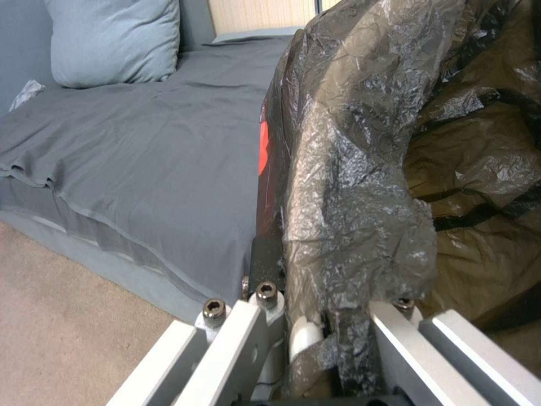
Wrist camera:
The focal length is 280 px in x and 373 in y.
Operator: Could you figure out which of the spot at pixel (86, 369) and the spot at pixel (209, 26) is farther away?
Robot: Farther: the spot at pixel (209, 26)
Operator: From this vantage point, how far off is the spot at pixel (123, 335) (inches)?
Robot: Around 26.2 inches.
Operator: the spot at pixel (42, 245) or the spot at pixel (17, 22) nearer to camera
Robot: The nearer one is the spot at pixel (42, 245).
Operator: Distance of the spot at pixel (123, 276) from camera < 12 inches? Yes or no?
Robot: No
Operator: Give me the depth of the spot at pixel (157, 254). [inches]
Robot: Looks like 18.2 inches.
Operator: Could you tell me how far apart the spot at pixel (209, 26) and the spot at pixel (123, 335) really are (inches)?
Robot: Just about 32.4 inches.
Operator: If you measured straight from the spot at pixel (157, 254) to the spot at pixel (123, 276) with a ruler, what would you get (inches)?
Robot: They're about 9.9 inches apart.
